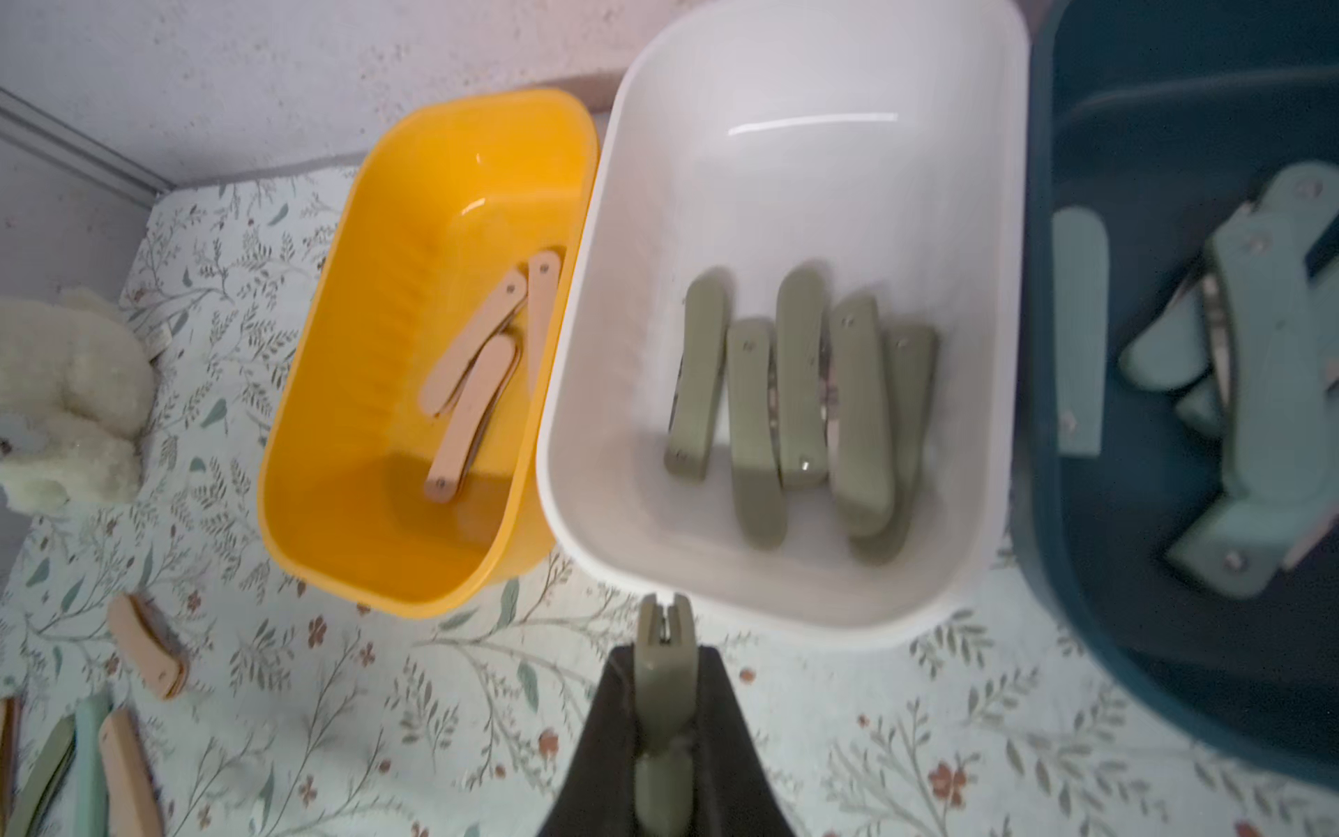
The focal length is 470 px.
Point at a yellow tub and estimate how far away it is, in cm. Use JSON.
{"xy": [471, 187], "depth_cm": 31.3}
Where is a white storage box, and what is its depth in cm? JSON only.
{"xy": [816, 129], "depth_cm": 25.1}
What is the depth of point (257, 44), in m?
0.340
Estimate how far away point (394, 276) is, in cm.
29.9
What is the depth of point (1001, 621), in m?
0.184
